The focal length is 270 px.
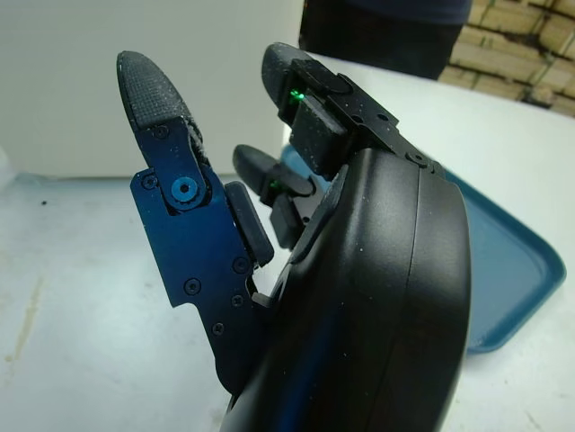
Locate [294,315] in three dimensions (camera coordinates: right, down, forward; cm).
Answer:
(0.4, 2.3, 5.9)

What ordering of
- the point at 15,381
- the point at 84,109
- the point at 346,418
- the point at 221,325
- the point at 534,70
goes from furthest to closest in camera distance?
the point at 534,70 → the point at 84,109 → the point at 15,381 → the point at 221,325 → the point at 346,418

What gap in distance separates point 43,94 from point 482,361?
36.9cm

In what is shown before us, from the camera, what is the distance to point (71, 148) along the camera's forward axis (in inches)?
9.16

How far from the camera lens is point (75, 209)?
0.240m

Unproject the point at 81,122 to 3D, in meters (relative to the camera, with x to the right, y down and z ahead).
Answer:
(-0.159, -0.071, 0.217)

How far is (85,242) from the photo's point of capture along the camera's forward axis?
22.1 cm

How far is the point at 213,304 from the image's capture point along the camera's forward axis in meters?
0.070

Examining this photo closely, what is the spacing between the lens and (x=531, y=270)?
0.740 feet

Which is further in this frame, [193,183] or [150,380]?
[150,380]

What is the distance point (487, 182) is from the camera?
1.027ft

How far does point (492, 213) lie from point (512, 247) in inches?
1.39

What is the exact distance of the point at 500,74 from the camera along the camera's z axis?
246.4 cm

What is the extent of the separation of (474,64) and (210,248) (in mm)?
3318

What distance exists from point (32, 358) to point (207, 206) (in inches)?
7.53

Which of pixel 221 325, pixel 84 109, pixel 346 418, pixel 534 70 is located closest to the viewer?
pixel 346 418

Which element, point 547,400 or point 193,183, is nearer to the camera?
point 193,183

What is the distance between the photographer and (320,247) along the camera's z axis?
0.064 m

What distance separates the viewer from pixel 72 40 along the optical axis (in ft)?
0.574

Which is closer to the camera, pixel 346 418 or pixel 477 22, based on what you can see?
pixel 346 418

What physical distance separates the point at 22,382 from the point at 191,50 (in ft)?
0.764

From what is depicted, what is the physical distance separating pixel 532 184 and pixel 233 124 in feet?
1.183

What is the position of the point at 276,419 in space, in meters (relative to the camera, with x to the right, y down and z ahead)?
(0.000, 0.040, 0.051)
